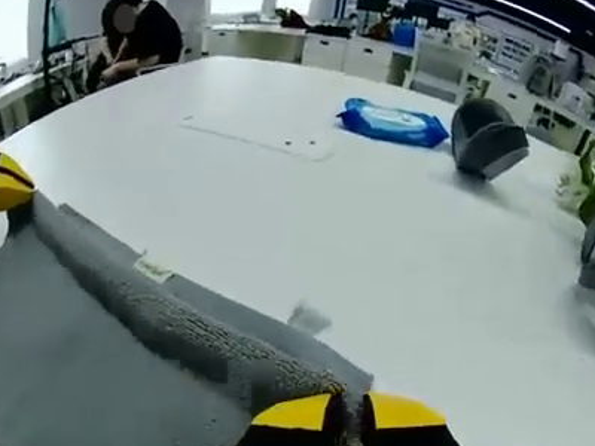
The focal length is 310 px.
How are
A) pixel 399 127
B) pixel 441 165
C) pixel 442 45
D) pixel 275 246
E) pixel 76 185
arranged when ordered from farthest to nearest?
pixel 442 45 > pixel 399 127 > pixel 441 165 > pixel 76 185 > pixel 275 246

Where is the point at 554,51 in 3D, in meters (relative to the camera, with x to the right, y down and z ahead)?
(4.545, -3.445, 3.742)

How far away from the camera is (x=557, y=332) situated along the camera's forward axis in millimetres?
191

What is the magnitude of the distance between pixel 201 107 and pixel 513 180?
0.553 metres

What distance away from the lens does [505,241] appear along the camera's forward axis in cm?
28.8

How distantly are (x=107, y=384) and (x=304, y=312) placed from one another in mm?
140

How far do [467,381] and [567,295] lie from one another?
17.8cm

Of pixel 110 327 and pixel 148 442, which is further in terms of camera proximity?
pixel 110 327

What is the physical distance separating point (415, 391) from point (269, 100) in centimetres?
55.8

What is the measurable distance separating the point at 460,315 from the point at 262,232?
0.176 m

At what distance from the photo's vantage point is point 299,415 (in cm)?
8.4

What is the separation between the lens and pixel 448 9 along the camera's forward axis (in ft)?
14.760

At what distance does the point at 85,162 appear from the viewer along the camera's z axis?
36.7cm

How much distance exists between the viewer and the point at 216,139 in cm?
42.3

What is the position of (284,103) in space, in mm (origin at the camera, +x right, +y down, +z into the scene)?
(-28, -228, 572)

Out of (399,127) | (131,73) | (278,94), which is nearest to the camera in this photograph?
(399,127)

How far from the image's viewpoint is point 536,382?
6.16 inches

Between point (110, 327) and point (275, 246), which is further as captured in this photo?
point (275, 246)

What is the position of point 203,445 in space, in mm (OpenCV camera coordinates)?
(-54, 113, 130)

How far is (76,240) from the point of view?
0.222 metres

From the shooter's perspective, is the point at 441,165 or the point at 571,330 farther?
the point at 441,165

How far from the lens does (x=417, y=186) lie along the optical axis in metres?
0.359

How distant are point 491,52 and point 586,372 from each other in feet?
21.310
